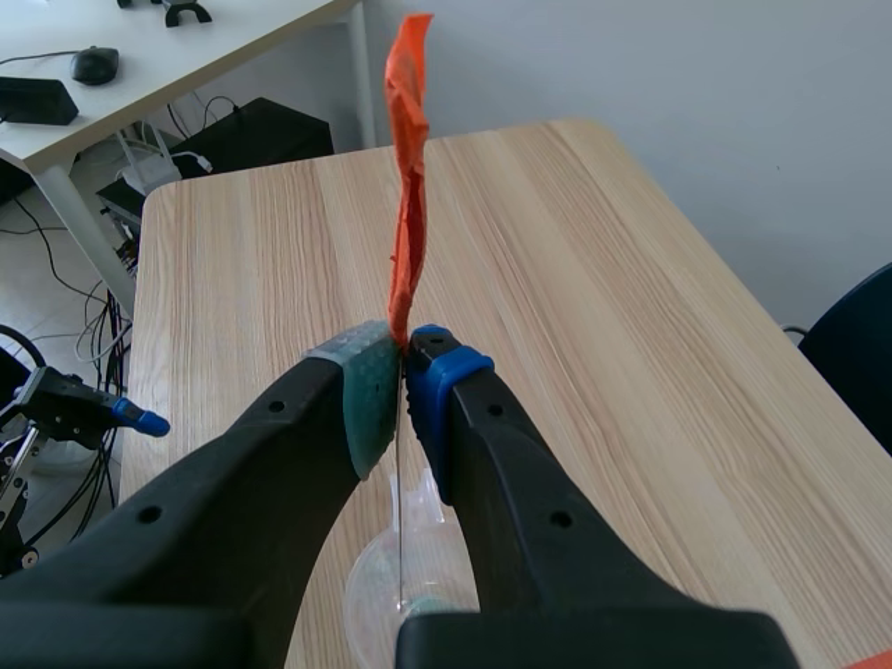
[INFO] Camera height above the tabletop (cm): 40.9
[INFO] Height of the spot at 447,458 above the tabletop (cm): 31.2
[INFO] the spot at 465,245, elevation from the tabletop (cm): 0.0
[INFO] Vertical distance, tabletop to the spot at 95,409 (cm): 11.8
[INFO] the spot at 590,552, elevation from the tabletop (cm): 34.7
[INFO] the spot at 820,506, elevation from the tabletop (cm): 0.0
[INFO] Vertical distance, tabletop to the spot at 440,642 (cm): 36.1
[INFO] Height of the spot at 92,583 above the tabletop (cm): 35.2
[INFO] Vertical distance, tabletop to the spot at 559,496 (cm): 34.2
